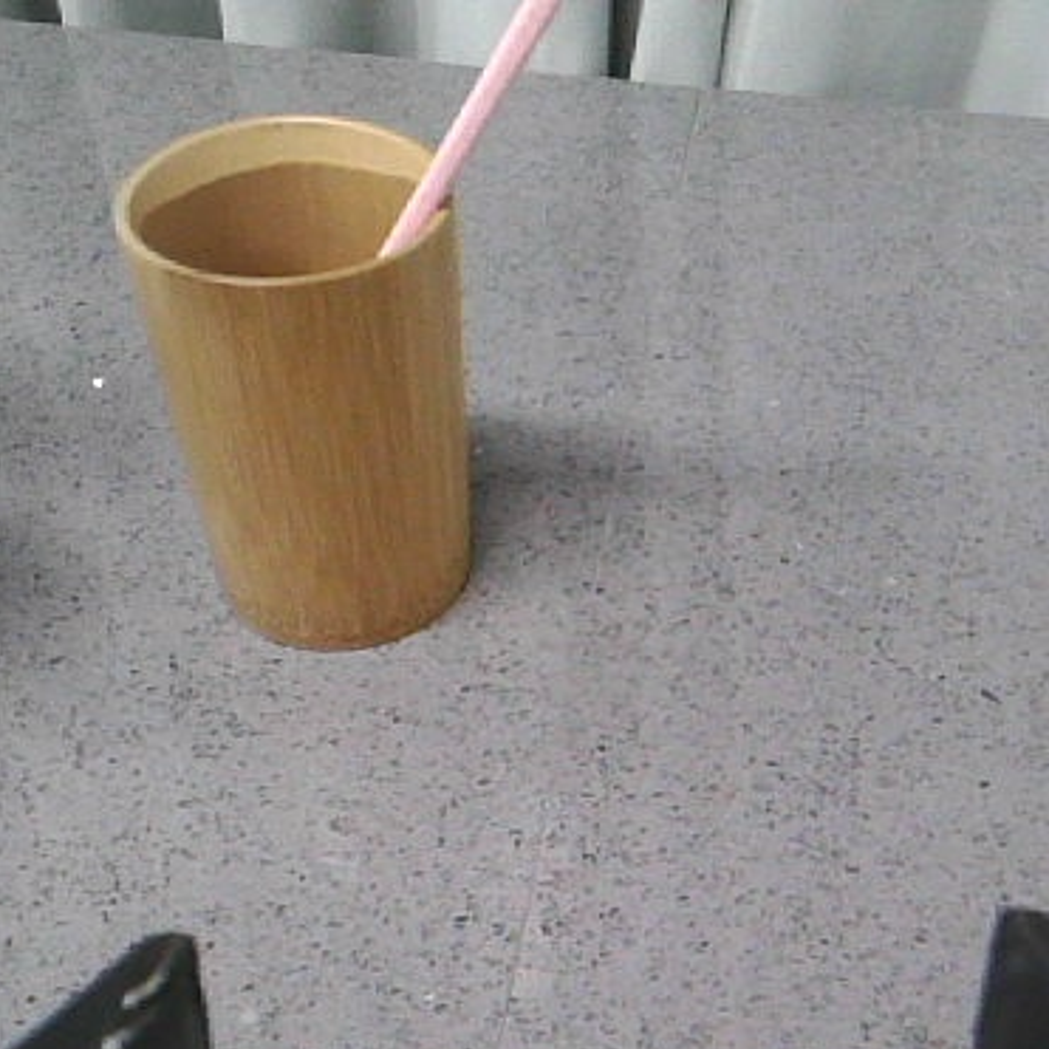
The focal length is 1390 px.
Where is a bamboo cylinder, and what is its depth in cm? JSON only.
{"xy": [306, 352], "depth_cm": 33.2}
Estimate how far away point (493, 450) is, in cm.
47.9
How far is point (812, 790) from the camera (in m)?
0.39
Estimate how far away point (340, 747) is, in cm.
39.2
